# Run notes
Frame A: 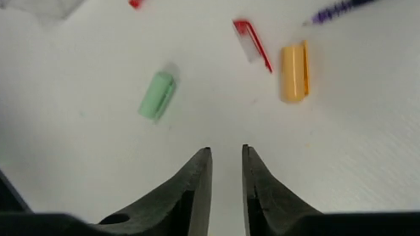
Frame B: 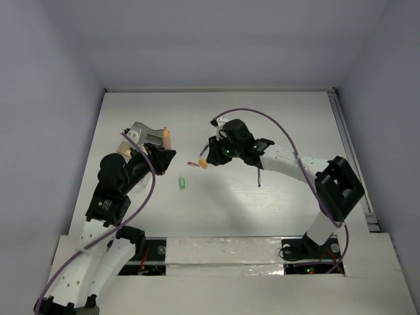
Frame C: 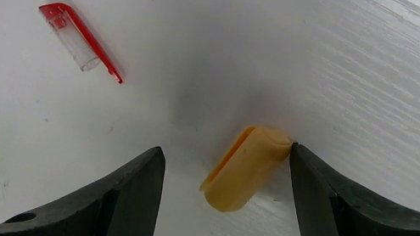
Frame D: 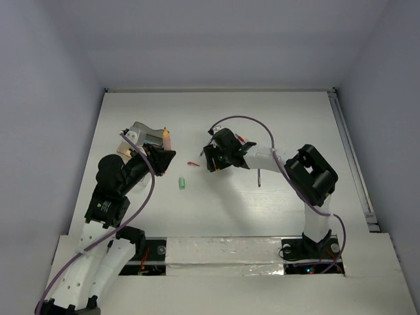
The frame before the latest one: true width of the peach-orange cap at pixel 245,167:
1 inch
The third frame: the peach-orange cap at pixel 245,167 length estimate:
2 inches
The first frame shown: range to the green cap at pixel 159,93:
11 inches
